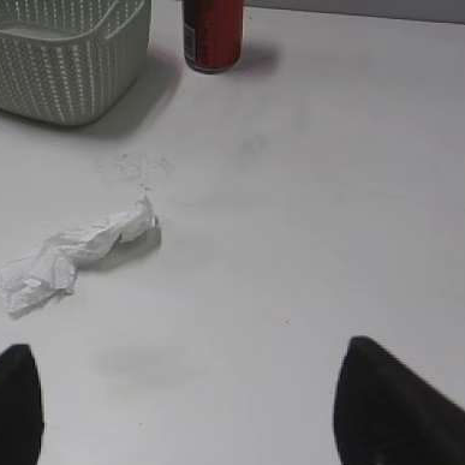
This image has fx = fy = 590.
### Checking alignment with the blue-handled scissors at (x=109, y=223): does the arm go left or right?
I can't tell, because I don't see any blue-handled scissors.

